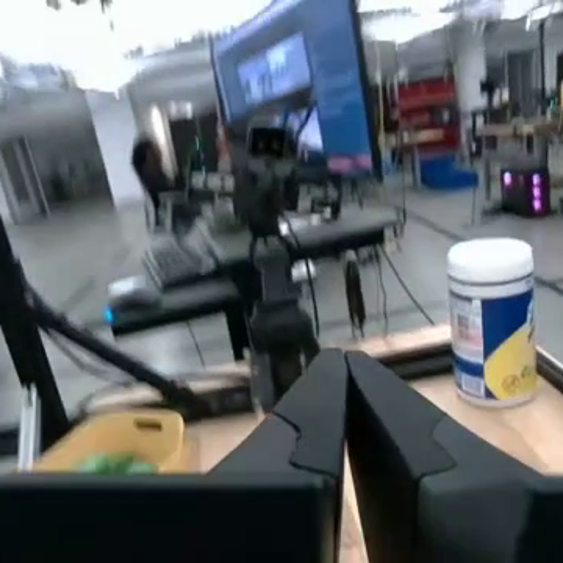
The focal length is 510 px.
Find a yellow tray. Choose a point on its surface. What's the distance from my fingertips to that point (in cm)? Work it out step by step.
Where the fingertips would meet: pixel (346, 370), depth ≈ 10.9 cm
Yellow tray: pixel (141, 432), depth ≈ 66.8 cm
Ahead = object depth - fingertip depth = 66.8 - 10.9 = 55.9 cm
Right of the fingertips ≈ -21.5 cm
Down from the fingertips ≈ 17.7 cm
Total distance = √(ahead² + right² + down²) = √(55.9² + (-21.5)² + 17.7²) = 62.5 cm
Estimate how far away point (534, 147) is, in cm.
508.1
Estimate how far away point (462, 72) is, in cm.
528.2
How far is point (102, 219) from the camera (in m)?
5.304
